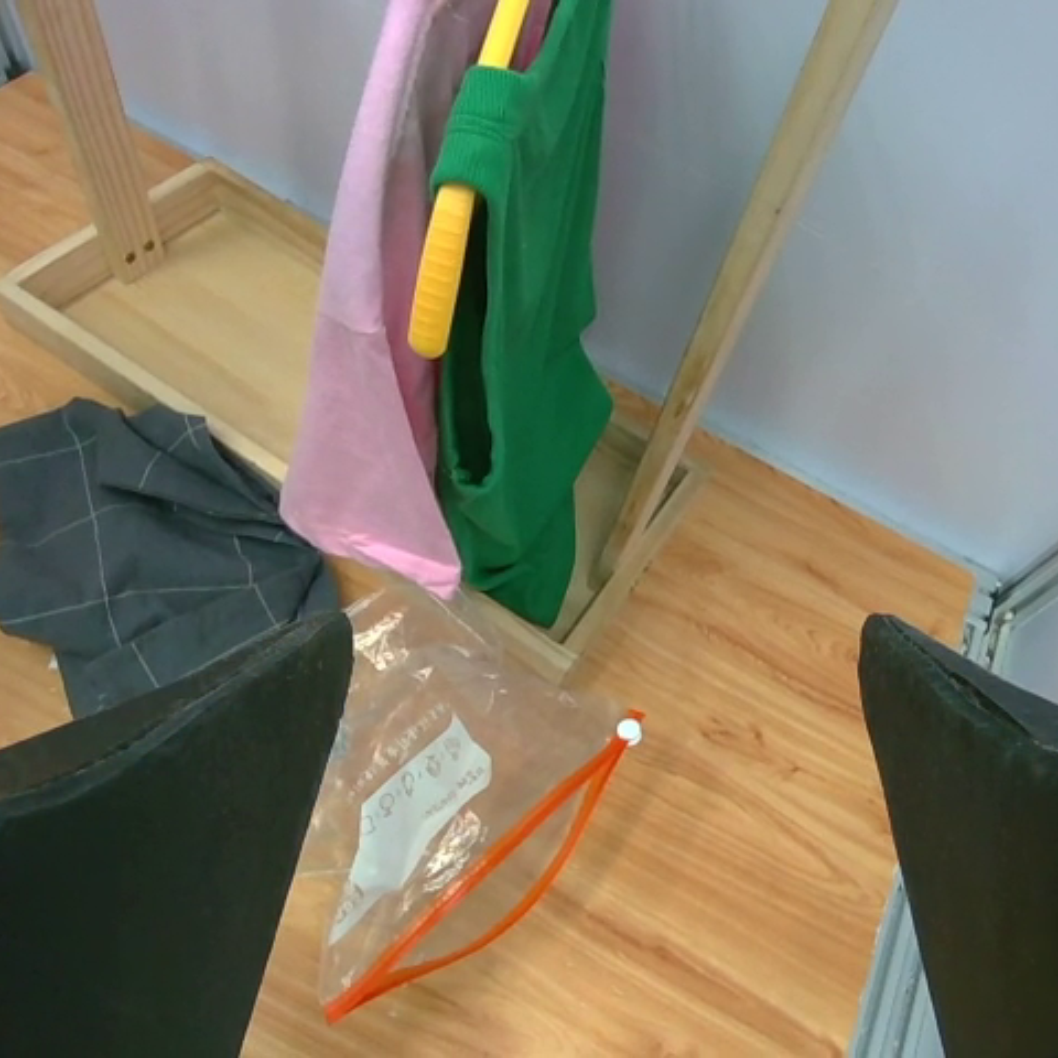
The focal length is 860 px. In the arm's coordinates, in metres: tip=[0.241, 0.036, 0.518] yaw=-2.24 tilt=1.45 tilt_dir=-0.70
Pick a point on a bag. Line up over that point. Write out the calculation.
Bag: pixel (466, 776)
Spot straight below the gripper: (440, 957)
Error right in the image ≈ -0.001 m
Error up in the image ≈ 0.086 m
Image right, in the arm's axes = (cos(yaw), sin(yaw)) = (cos(-2.24), sin(-2.24)) = (-0.620, -0.784)
Image up, in the arm's axes = (-sin(yaw), cos(yaw)) = (0.784, -0.620)
Move = error right * image right + error up * image up = -0.001 * (-0.620, -0.784) + 0.086 * (0.784, -0.620) = (0.068, -0.053) m
Goal = tip + move = (0.241, 0.036) + (0.068, -0.053) = (0.309, -0.017) m
Length of the move = sqrt(0.068^2 + (-0.053)^2) = 0.086 m
Already lined up (within 0.02 m)? 0.086 >= 0.02, so no
